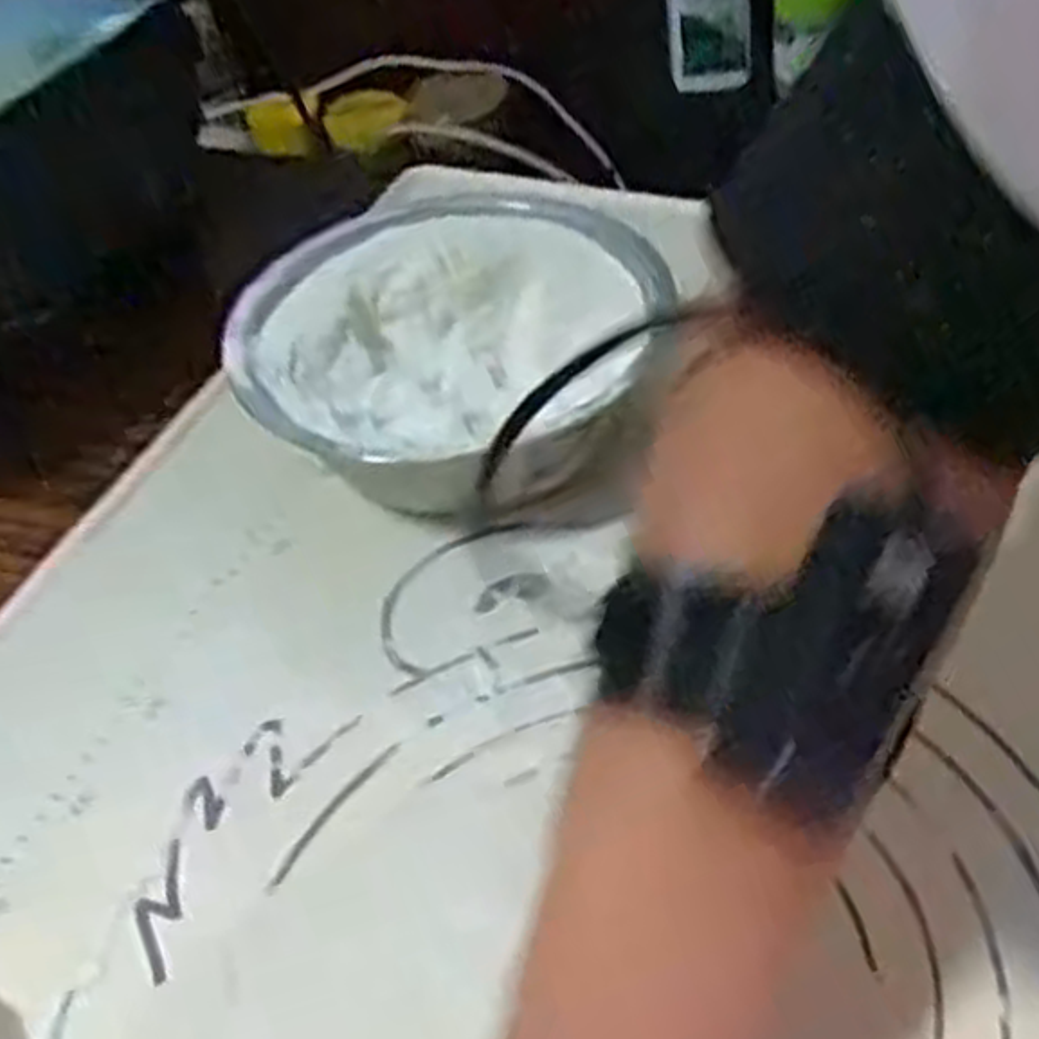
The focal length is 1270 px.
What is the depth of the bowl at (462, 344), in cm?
52.0
